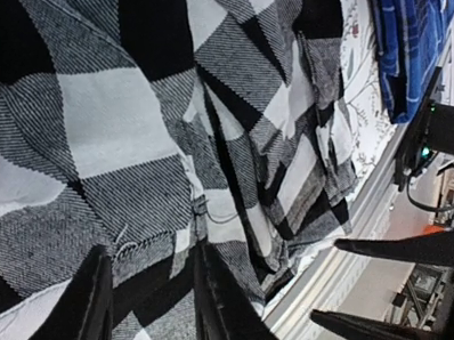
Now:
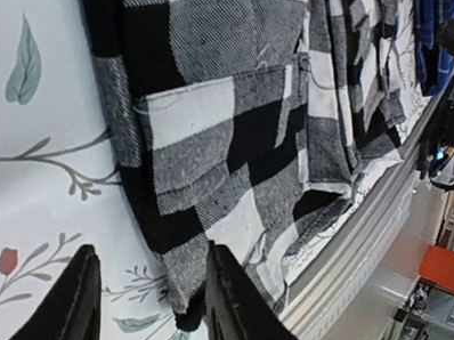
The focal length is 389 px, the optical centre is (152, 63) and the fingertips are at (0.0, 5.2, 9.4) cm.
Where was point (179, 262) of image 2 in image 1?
out of view
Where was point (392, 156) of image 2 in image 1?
[336, 235]
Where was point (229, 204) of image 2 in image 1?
out of view
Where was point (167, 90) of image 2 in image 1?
[1, 313]
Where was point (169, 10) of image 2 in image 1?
out of view
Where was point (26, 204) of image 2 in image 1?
out of view
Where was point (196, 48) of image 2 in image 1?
[25, 261]
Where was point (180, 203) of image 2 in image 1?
out of view
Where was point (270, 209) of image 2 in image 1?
[170, 337]
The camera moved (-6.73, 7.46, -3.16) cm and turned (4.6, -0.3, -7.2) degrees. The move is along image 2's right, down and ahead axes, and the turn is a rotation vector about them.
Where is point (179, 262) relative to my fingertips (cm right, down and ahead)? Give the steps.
In image 1: out of view, so can't triangulate
Depth ≈ 13.9 cm
Right of the camera ≈ 1.0 cm
Down from the camera ≈ 7.8 cm
From the fingertips = (right, down, depth) - fingertips = (1.0, 7.8, 13.9) - (0.0, 5.2, 9.4) = (1.0, 2.6, 4.5) cm
Between the fingers? no
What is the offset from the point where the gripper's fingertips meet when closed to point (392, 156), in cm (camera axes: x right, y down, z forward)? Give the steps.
In image 1: (336, 235)
Lens distortion: too large to triangulate
Depth ≈ 23.6 cm
Right of the camera ≈ 17.1 cm
Down from the camera ≈ 6.6 cm
From the fingertips = (right, down, depth) - fingertips = (17.1, 6.6, 23.6) - (0.0, 5.2, 9.4) = (17.1, 1.4, 14.2) cm
Between the fingers? no
